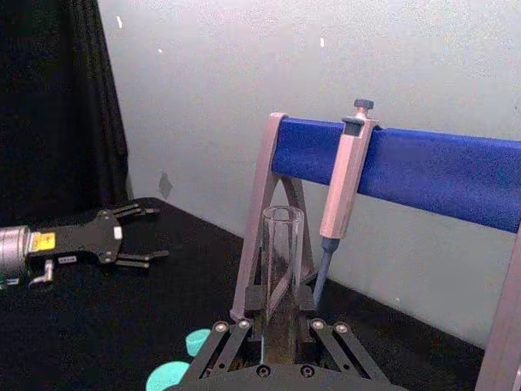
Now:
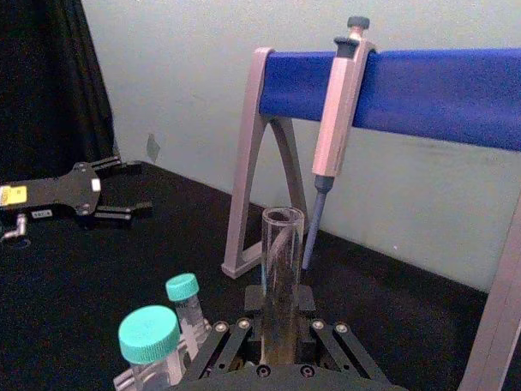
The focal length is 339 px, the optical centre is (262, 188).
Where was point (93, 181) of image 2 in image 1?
[115, 229]
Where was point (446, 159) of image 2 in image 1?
[446, 220]
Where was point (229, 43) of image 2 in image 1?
[244, 98]
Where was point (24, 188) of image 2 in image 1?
[53, 234]
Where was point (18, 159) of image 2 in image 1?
[36, 191]
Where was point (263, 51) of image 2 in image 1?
[277, 116]
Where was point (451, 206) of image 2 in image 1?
[450, 264]
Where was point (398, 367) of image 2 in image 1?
out of view
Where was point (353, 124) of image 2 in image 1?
[358, 191]
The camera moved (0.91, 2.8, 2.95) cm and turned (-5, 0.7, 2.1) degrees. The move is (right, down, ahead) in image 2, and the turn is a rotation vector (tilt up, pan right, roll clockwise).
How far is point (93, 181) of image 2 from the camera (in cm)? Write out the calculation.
In image 1: (115, 229)
Lens distortion: small
Without the rotation = (115, 229) rotated by (5, -0.7, -2.1) degrees = (112, 205)
Parallax in y = 205 - 181 = 24 px
Pixels from centre = 205 - 188 = 17 px
Depth = (focal length * move down - pixels from centre * move ahead) / parallax = (339 * 2.8 - 17 * 2.95) / 24 = (949.2 - 50.15) / 24 = 899.05 / 24 = 37.5 cm
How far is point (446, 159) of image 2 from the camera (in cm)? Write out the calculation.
In image 1: (446, 220)
Lens distortion: small
Without the rotation = (446, 220) rotated by (5, -0.7, -2.1) degrees = (441, 184)
Parallax in y = 184 - 159 = 25 px
Pixels from centre = 184 - 188 = -4 px
Depth = (focal length * move down - pixels from centre * move ahead) / parallax = (339 * 2.8 - (-4) * 2.95) / 25 = (949.2 - (-11.8)) / 25 = 961 / 25 = 38.4 cm
